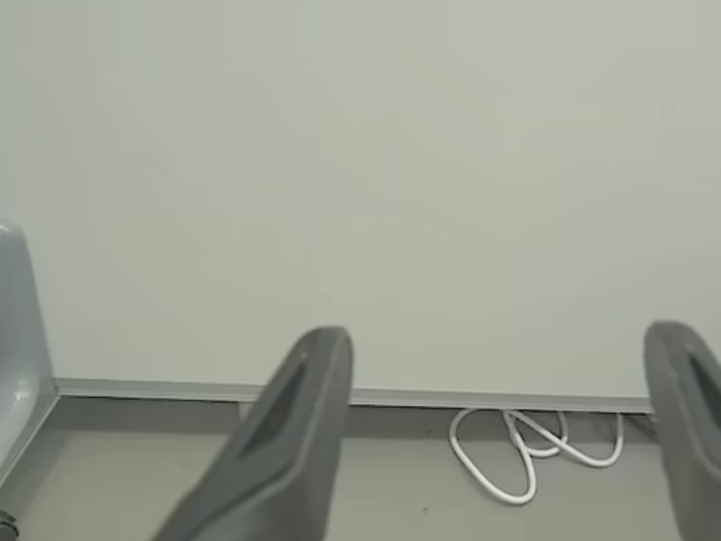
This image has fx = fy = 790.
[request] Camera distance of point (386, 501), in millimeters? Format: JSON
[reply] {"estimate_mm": 786}
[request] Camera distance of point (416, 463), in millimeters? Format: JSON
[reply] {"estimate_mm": 836}
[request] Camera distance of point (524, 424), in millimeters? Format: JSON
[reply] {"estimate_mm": 884}
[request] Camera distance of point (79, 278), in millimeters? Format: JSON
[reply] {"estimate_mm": 781}
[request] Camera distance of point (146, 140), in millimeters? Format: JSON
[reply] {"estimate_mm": 710}
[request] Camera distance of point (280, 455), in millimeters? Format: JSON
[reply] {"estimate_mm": 89}
